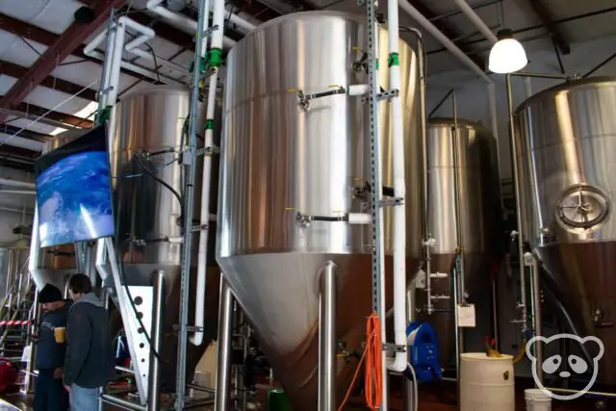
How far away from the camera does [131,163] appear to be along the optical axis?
12.8 ft

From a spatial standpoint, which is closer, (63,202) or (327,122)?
(327,122)

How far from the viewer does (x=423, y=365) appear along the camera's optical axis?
2918 mm

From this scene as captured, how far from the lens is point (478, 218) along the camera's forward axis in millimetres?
5082

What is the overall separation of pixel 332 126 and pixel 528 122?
8.20ft

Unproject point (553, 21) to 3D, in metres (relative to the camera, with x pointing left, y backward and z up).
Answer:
(-2.67, -5.42, 1.99)

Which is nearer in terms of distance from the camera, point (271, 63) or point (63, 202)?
point (271, 63)

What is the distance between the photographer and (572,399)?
14.5ft

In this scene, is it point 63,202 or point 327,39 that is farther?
point 63,202

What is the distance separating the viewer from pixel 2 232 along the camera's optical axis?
1085 cm

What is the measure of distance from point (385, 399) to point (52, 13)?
16.7ft

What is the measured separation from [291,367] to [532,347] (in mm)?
2484

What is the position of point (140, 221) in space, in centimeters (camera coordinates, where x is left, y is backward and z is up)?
(126, -376, -12)

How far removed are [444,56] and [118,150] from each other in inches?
165

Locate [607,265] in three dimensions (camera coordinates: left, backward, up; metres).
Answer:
(-2.15, -3.58, -0.43)

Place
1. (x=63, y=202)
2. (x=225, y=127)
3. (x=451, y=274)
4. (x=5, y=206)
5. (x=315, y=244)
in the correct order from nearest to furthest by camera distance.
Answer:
(x=315, y=244) < (x=225, y=127) < (x=63, y=202) < (x=451, y=274) < (x=5, y=206)

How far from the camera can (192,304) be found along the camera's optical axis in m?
3.63

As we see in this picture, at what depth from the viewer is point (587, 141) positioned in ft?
12.2

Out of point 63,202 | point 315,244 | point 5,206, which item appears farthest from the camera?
point 5,206

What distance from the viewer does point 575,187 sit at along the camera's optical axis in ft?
12.2

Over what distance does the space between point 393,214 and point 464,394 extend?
1865 millimetres

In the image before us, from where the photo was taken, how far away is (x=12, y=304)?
941cm

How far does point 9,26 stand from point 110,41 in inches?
63.7
